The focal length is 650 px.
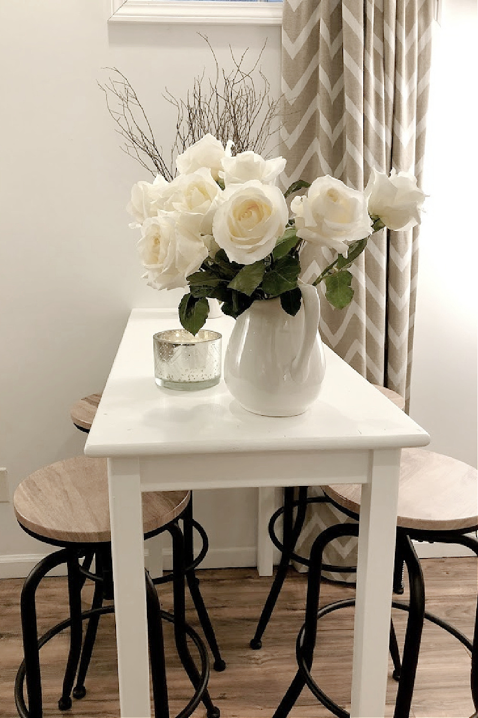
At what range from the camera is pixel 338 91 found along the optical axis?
2018mm

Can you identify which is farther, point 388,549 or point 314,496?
point 314,496

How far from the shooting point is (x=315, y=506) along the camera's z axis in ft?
7.23

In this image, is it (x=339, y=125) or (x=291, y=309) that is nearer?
(x=291, y=309)

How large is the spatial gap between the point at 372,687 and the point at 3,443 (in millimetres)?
1497

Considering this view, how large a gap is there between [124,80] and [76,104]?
164 mm

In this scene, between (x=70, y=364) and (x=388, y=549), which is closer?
(x=388, y=549)

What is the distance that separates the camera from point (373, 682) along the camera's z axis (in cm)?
120

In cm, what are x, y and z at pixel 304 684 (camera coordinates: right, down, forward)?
(16, 78, 157)

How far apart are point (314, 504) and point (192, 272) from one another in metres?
1.36

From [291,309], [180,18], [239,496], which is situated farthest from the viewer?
[239,496]

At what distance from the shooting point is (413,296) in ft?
7.03

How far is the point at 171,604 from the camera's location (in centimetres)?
213

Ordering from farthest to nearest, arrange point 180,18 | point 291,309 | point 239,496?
point 239,496 → point 180,18 → point 291,309

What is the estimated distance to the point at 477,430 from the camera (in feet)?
7.81

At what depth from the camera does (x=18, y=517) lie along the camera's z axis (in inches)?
53.3

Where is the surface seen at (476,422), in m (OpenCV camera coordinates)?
(0.86, 0.23, 2.37)

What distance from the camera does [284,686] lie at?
5.85ft

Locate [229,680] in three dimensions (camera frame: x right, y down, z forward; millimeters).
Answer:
(-26, 886, 1804)

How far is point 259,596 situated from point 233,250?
1569mm

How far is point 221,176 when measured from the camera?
104 centimetres

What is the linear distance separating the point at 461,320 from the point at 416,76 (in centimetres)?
82

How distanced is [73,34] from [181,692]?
191cm
